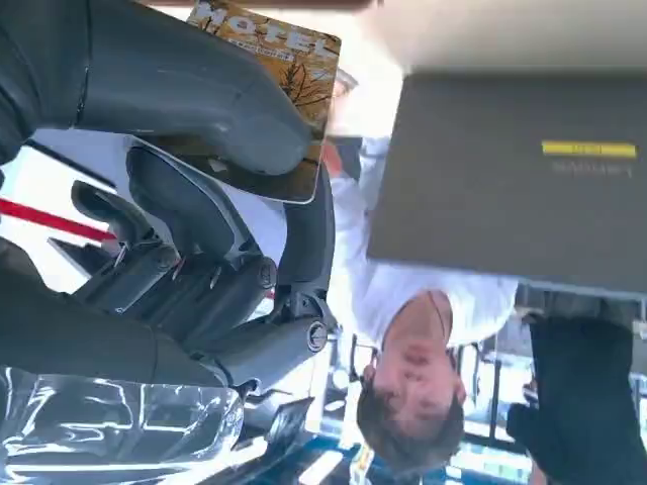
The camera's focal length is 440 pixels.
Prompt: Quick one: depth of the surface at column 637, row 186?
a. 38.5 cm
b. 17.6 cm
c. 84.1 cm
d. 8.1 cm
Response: a

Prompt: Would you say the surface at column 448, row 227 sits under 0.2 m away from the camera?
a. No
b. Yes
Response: a

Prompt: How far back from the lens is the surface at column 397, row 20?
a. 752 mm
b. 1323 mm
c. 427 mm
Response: c

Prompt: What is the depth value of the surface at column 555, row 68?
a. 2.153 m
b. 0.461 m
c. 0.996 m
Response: b

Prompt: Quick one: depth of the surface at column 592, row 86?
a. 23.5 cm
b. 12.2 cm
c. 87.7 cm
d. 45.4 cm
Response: d

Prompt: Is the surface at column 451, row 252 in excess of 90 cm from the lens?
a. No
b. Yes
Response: a

